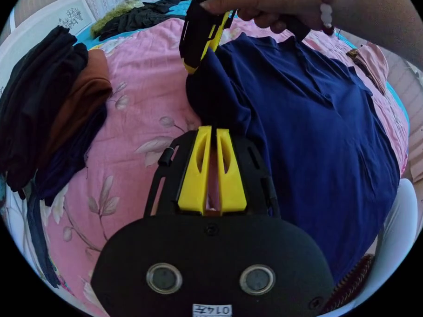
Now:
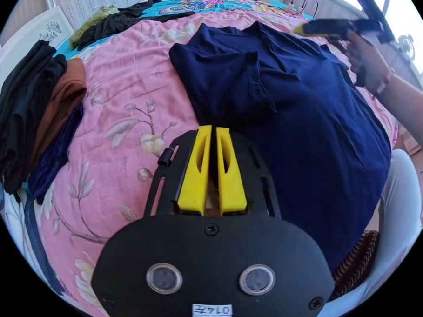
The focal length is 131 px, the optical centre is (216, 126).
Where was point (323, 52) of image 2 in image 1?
[352, 76]
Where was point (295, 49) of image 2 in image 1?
[328, 70]
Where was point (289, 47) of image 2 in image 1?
[322, 68]
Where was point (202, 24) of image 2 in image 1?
[242, 33]
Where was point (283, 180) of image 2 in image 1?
[313, 209]
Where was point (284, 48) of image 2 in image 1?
[318, 69]
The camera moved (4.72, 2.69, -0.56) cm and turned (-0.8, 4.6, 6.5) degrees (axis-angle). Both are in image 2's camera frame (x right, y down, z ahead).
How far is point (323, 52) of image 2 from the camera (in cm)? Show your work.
Match in image 1: (352, 76)
Lens distortion: too large to triangulate
Depth ≈ 32.2 cm
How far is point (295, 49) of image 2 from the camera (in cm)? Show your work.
Match in image 1: (328, 70)
Lens distortion: too large to triangulate
Depth ≈ 31.0 cm
